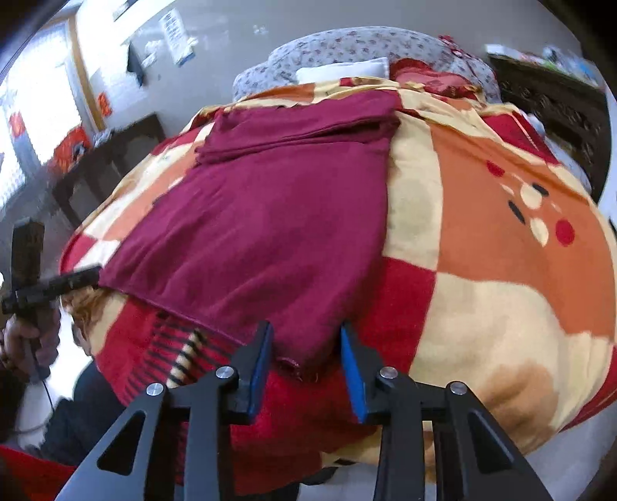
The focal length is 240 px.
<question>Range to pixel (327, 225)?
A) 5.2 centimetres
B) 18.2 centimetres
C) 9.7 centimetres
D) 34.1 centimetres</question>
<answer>B)</answer>
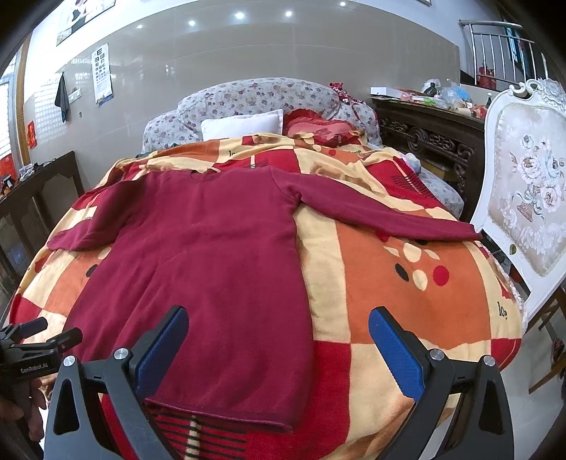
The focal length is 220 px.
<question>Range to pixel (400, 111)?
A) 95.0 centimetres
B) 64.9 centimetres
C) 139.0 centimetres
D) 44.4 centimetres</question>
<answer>A)</answer>
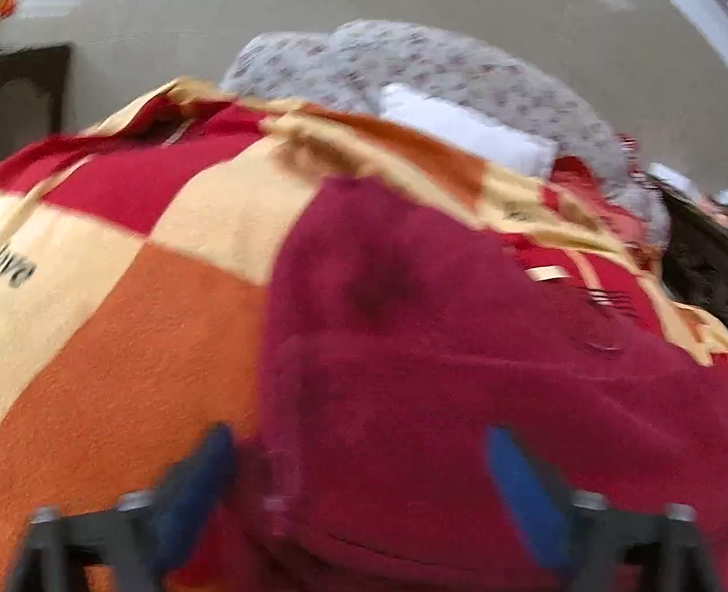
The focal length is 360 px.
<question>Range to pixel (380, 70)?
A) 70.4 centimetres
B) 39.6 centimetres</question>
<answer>A)</answer>
